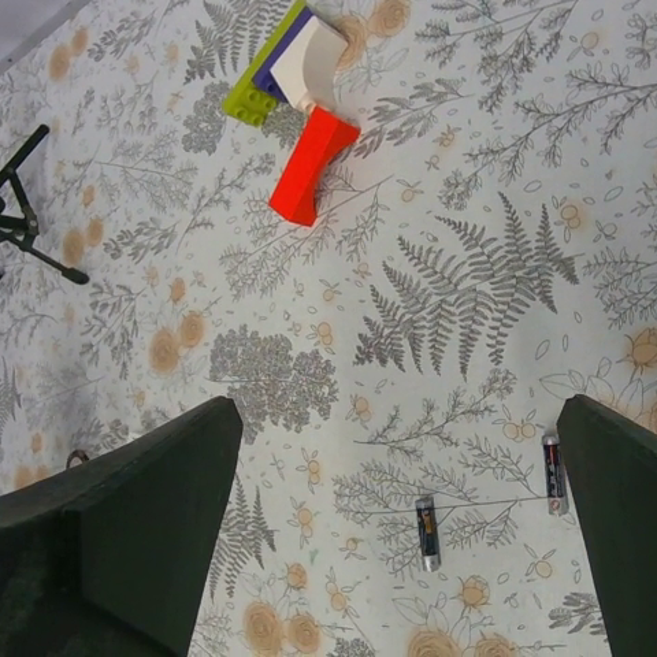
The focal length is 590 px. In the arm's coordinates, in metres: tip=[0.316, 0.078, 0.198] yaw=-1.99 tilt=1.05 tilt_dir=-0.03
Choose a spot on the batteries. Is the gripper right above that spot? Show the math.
Batteries: at (427, 531)
Where the gripper would land: (603, 387)
Offset right in the picture ≈ -0.105 m
Offset up in the picture ≈ -0.088 m
Picture right, in the arm's axes = (cos(yaw), sin(yaw)) = (cos(-1.99), sin(-1.99)) = (-0.407, -0.913)
Picture up, in the arm's axes = (-sin(yaw), cos(yaw)) = (0.913, -0.407)
Move = offset right × picture right + offset up × picture up = -0.105 × (-0.407, -0.913) + (-0.088) × (0.913, -0.407) = (-0.038, 0.132) m
New position = tip + move = (0.316, 0.078) + (-0.038, 0.132) = (0.278, 0.210) m
Length of the move = √((-0.038)² + 0.132²) = 0.137 m
Lined up (within 0.02 m)? 0.137 ≥ 0.02, so no
